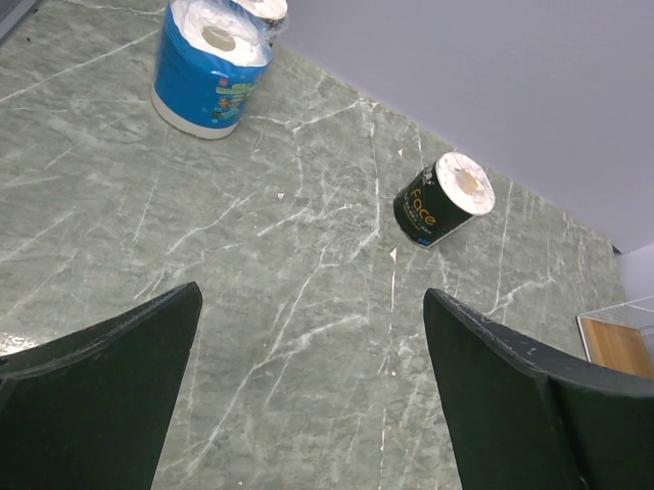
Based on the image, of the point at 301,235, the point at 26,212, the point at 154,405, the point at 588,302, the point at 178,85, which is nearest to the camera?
the point at 154,405

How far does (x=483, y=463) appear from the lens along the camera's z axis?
0.091m

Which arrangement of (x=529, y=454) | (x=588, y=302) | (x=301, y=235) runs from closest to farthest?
(x=529, y=454)
(x=301, y=235)
(x=588, y=302)

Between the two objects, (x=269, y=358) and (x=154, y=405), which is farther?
(x=269, y=358)

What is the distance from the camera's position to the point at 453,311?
11.5cm

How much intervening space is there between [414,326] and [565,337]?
0.333 m

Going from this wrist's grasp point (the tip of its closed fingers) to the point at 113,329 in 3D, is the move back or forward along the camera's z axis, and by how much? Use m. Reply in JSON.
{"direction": "back", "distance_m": 0.050}

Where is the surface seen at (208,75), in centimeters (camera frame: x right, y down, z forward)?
(-11.6, -17.2, 39.5)

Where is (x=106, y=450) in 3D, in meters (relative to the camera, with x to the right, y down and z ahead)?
(-0.050, 0.046, 0.090)

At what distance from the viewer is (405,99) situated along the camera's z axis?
687 millimetres

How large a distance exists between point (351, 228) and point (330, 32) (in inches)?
12.16

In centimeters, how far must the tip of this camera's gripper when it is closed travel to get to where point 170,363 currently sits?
5.3

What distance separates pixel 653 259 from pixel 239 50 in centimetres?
94.5

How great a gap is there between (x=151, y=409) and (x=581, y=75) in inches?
28.55

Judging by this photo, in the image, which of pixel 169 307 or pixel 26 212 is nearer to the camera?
pixel 169 307

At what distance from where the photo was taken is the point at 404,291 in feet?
1.767

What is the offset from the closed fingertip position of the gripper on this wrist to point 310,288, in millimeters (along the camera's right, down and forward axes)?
(-12, 30, 319)

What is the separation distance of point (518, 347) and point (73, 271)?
381 millimetres

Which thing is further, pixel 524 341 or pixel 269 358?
pixel 269 358

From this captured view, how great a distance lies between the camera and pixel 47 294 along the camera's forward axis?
33.9 cm

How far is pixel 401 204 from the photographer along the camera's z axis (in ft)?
1.888

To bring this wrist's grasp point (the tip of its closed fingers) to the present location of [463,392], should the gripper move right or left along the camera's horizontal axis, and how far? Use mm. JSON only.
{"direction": "right", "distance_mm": 42}

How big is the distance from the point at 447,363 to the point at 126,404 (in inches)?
3.49

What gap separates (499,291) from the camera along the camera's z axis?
0.636m

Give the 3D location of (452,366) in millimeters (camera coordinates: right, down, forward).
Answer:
(36, 34, 114)

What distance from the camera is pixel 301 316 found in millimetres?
449

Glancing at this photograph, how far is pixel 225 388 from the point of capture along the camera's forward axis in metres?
0.379
